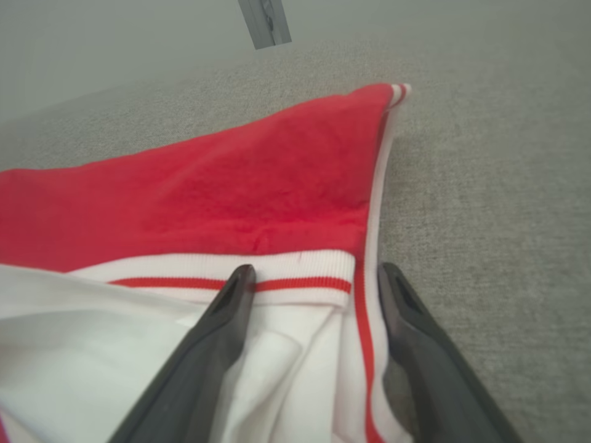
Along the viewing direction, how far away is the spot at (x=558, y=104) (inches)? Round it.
5
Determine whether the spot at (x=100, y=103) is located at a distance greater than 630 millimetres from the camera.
no
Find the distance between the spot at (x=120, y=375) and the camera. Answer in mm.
89
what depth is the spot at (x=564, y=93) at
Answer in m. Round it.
0.13
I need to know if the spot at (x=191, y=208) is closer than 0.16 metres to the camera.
yes
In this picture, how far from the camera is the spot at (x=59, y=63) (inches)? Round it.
27
